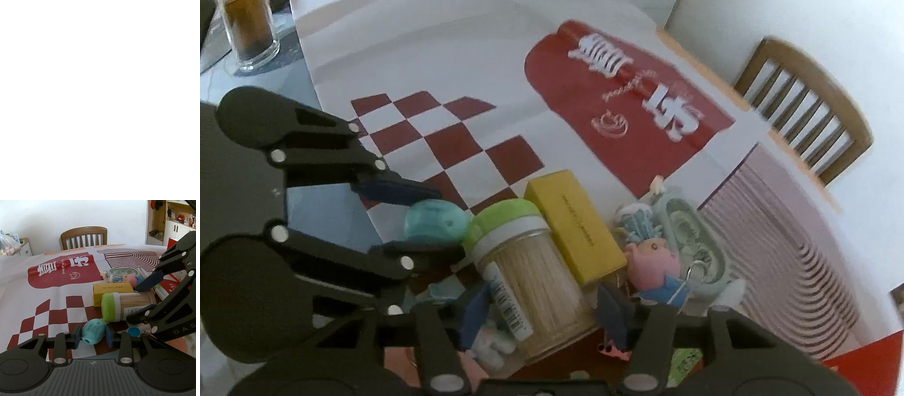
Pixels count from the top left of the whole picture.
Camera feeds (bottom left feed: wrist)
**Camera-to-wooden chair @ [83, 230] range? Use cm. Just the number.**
91.5

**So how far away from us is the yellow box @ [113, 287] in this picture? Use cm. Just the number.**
19.6

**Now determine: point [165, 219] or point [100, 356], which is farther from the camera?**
point [165, 219]

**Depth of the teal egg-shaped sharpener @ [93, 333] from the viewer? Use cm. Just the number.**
13.7

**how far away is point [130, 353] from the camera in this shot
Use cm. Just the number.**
6.6

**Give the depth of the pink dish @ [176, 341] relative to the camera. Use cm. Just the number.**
14.0

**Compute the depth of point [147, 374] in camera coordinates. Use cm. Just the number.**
4.5

